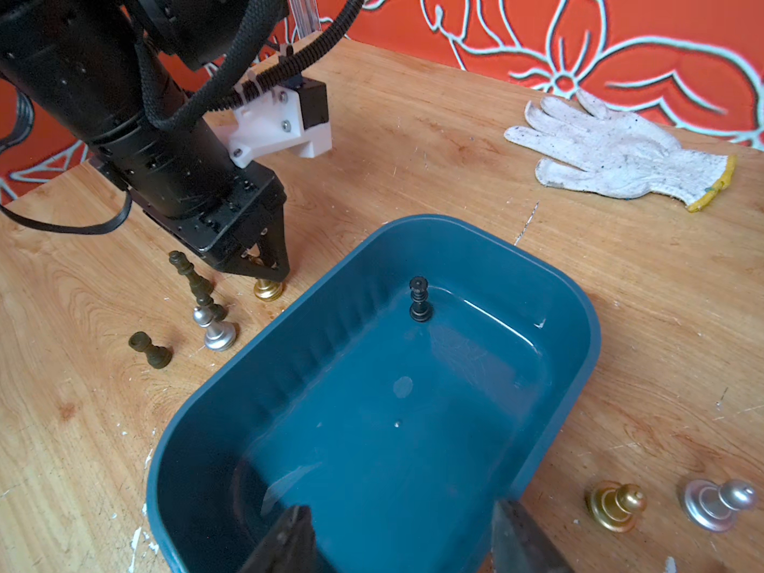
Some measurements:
The forward offset of the storage box located at x=578, y=337 from the gripper's fingertips along the approach axis is 131 millimetres.
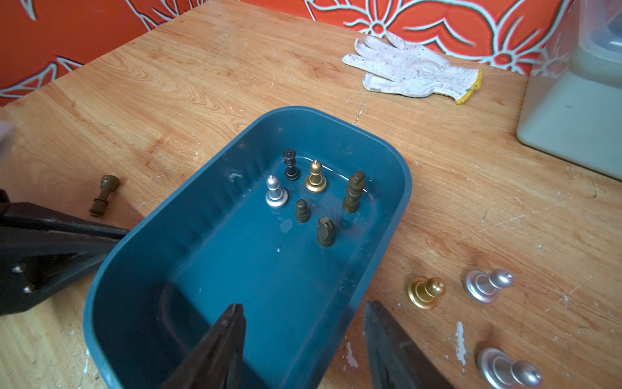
The forward offset of the teal storage box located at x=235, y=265 from the gripper's fingertips along the approach axis is 99 millimetres.
